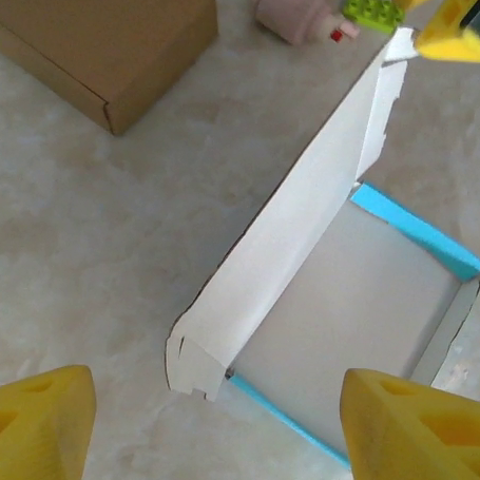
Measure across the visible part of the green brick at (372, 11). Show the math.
Physical size ≈ 6.3 cm
Edges: (344, 2), (402, 22)
Size in the image = √((402 - 344)² + (22 - 2)²) = 61 px
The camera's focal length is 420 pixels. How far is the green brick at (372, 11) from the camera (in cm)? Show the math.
Depth = focal length × physical size / size in the image = 420 × 6.3 / 61 = 43.4 cm
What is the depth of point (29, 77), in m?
0.39
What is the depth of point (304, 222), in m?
0.28
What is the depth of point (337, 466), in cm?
32.6
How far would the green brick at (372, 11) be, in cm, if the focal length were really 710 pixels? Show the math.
Depth = focal length × physical size / size in the image = 710 × 6.3 / 61 = 73.3 cm
